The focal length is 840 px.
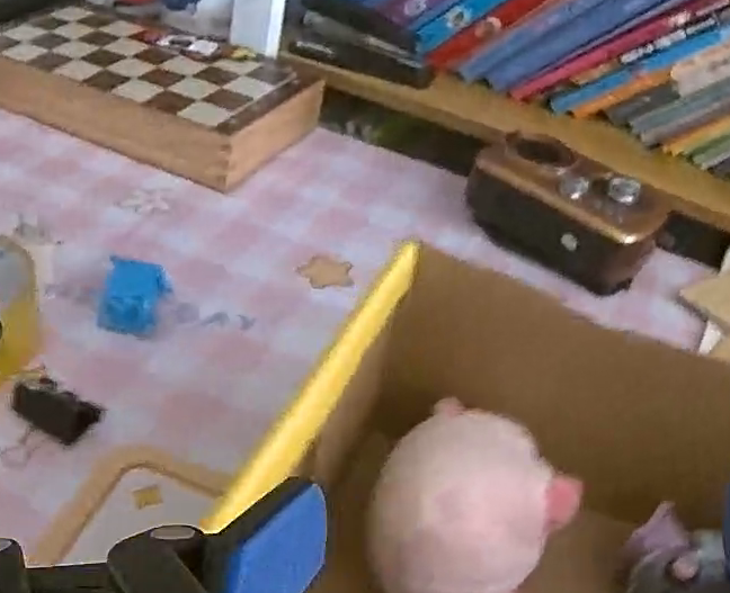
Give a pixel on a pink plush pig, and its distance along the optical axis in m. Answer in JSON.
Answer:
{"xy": [462, 550], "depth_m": 0.305}

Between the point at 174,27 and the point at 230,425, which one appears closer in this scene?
the point at 230,425

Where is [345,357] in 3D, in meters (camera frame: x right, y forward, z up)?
(-0.007, 0.308, -0.022)

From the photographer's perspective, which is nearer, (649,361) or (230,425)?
(649,361)

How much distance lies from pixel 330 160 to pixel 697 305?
0.303 metres

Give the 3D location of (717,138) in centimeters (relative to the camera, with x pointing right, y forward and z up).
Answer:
(29.6, 66.2, 13.6)

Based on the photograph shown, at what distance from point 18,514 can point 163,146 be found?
0.316 m

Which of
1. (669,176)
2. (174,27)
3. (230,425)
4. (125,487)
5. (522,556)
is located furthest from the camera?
(174,27)

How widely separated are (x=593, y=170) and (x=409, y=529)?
37.5 cm

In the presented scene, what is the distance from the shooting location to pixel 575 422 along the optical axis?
0.377m

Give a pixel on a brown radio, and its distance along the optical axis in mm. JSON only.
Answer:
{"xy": [563, 204], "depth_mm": 553}

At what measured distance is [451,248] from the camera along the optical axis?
0.589 meters

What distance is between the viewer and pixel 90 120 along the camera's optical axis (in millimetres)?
614

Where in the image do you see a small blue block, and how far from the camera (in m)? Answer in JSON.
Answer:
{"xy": [133, 295], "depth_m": 0.458}

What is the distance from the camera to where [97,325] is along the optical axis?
18.39 inches

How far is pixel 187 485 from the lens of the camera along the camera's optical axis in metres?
0.390

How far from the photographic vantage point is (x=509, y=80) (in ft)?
2.338

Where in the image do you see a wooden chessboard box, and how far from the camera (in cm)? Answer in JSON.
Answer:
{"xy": [142, 79], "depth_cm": 62.2}

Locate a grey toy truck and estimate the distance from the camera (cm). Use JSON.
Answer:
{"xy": [682, 584], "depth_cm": 32.9}

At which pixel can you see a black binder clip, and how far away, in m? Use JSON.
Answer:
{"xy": [56, 407], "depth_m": 0.395}

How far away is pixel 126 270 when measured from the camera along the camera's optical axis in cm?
47.2

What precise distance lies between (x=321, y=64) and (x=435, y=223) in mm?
198

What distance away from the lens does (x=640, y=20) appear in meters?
0.643
